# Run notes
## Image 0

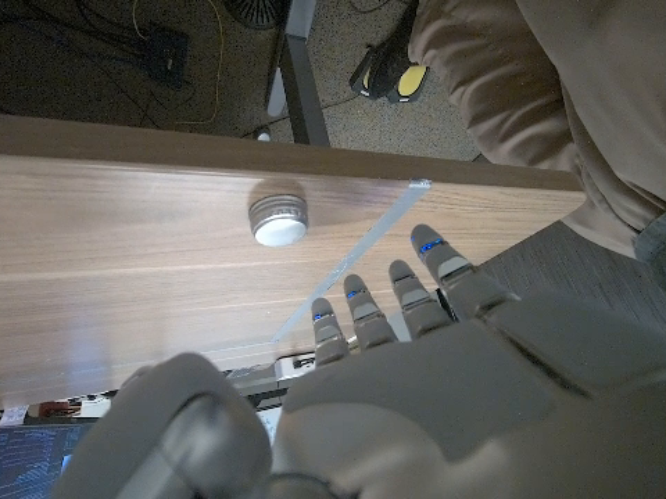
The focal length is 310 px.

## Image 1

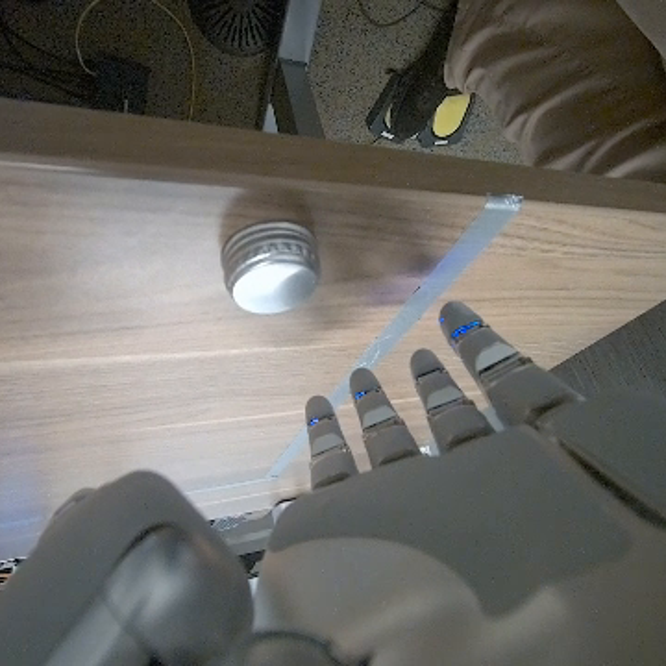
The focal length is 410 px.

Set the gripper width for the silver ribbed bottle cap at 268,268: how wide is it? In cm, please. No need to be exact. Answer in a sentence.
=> The silver ribbed bottle cap at 268,268 is approximately 4 cm in width.
